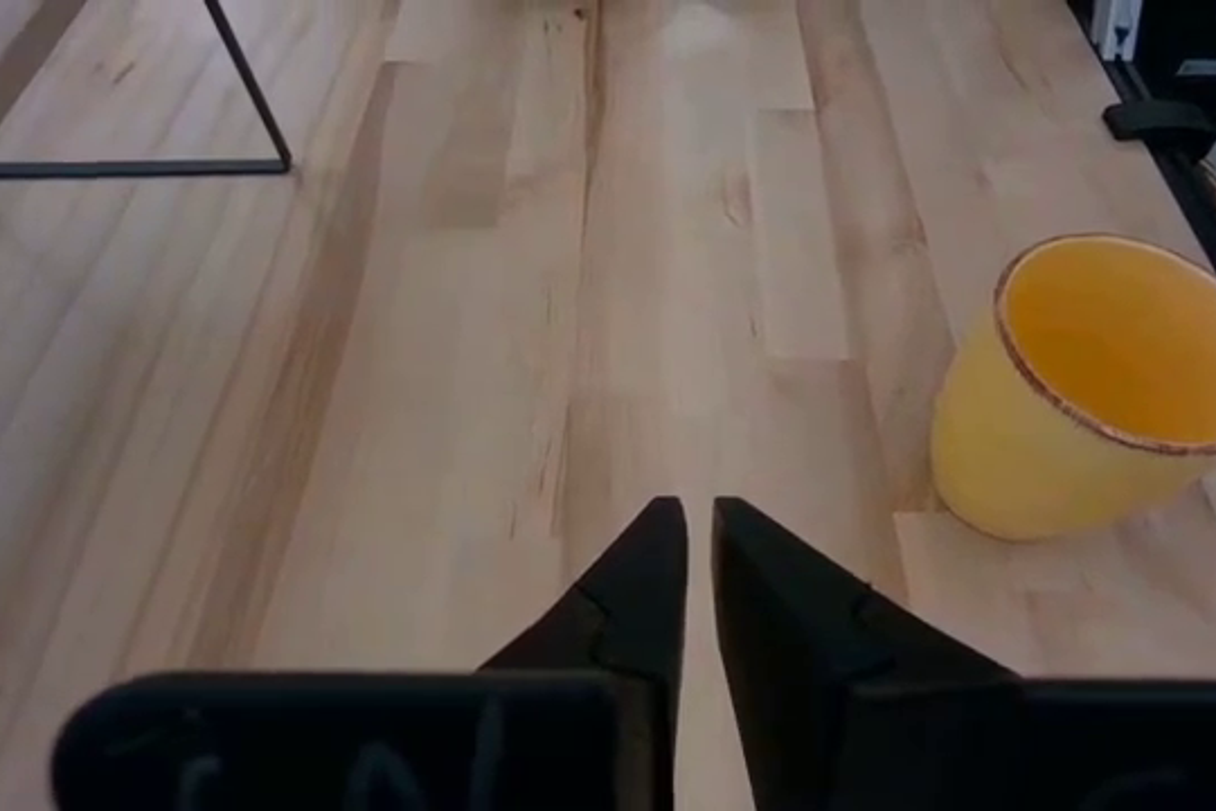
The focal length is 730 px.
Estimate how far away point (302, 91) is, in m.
0.461
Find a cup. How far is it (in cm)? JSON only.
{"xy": [1115, 384], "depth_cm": 27.8}
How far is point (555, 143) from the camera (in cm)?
43.5
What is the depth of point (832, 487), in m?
0.317
